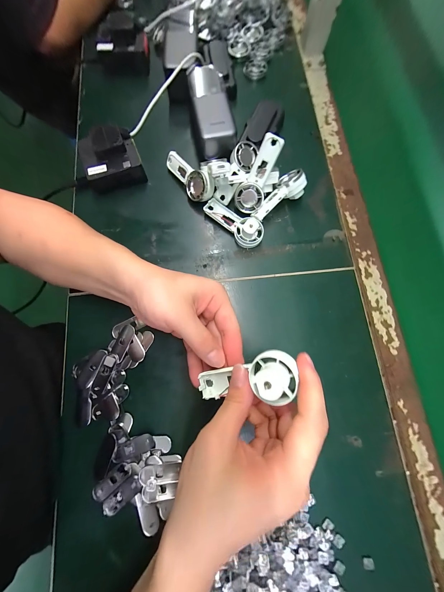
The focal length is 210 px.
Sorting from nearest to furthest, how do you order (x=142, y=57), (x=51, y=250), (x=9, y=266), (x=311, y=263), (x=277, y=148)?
(x=51, y=250) < (x=277, y=148) < (x=311, y=263) < (x=142, y=57) < (x=9, y=266)

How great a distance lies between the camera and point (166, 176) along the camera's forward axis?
1.111 feet

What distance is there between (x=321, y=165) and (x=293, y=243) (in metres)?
0.149

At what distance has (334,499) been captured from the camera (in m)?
0.243

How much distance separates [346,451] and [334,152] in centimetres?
43.6

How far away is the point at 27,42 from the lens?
0.403 metres

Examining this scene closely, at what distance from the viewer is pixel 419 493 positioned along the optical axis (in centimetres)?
24.3

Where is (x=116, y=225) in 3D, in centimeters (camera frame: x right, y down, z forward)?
(-15.7, -10.4, 31.9)

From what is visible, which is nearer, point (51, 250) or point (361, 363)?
point (51, 250)

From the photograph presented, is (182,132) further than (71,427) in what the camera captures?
Yes

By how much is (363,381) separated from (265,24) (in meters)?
0.645

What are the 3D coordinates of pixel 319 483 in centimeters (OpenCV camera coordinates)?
(11.3, 21.6, 24.7)

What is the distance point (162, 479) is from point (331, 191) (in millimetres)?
449

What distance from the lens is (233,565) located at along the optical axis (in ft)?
0.731

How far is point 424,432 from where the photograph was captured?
26.0 centimetres

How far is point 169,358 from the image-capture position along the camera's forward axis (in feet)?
0.909

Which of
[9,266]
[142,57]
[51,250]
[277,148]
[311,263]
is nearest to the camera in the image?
[51,250]

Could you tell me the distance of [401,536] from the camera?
0.235 meters

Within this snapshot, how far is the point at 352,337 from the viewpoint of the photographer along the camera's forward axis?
286 millimetres

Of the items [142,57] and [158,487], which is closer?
[158,487]

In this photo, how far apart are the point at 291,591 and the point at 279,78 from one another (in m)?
0.713

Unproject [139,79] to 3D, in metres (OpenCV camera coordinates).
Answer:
(-0.151, -0.394, 0.391)

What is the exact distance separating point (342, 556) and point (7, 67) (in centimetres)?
100.8
